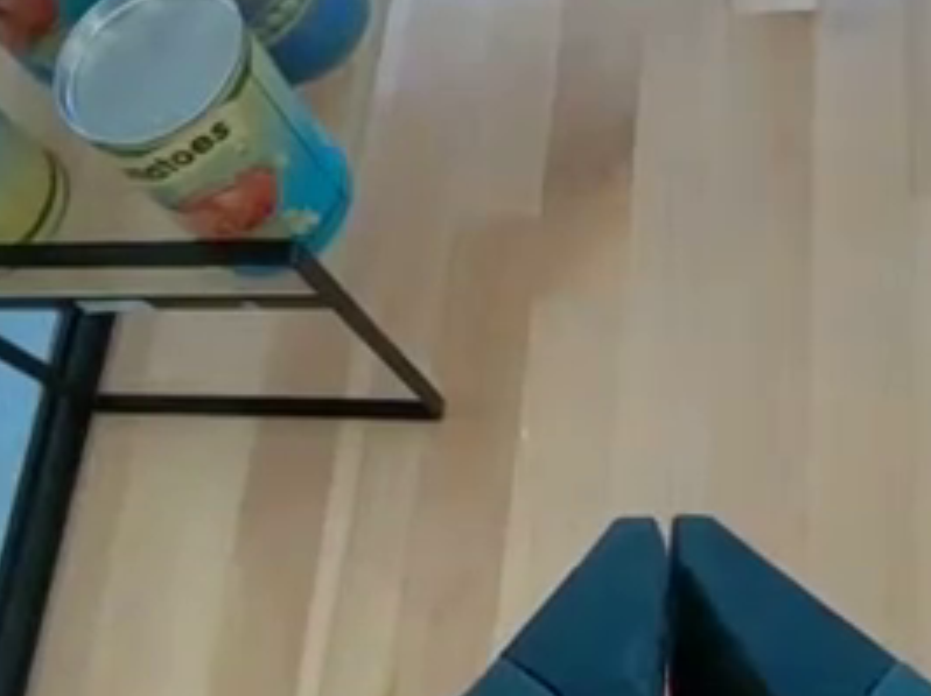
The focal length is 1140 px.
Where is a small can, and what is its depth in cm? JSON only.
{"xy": [173, 96], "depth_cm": 36.7}
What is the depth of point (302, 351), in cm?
60.5
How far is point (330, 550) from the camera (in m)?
0.561
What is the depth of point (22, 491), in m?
0.592
